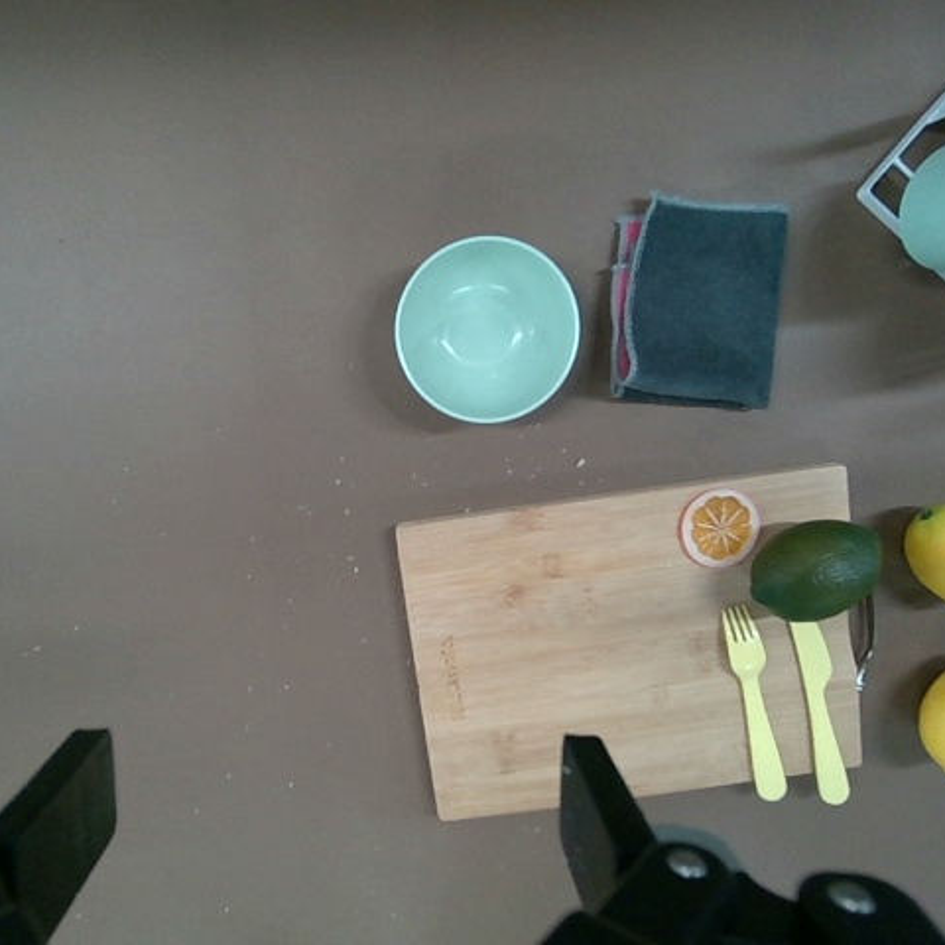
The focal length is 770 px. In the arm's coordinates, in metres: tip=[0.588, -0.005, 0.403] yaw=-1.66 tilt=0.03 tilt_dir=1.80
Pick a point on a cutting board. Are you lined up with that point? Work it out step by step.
Cutting board: pixel (562, 619)
Spot straight below the gripper: (390, 488)
Error right in the picture ≈ 0.125 m
Error up in the picture ≈ -0.097 m
Picture right, in the arm's axes = (cos(yaw), sin(yaw)) = (cos(-1.66), sin(-1.66)) = (-0.089, -0.996)
Picture up, in the arm's axes = (-sin(yaw), cos(yaw)) = (0.996, -0.089)
Move = error right × picture right + error up × picture up = 0.125 × (-0.089, -0.996) + (-0.097) × (0.996, -0.089) = (-0.108, -0.116) m
Target = tip + move = (0.588, -0.005) + (-0.108, -0.116) = (0.480, -0.121) m
Distance to move = √((-0.108)² + (-0.116)²) = 0.158 m
Lined up (within 0.02 m)? 0.158 ≥ 0.02, so no
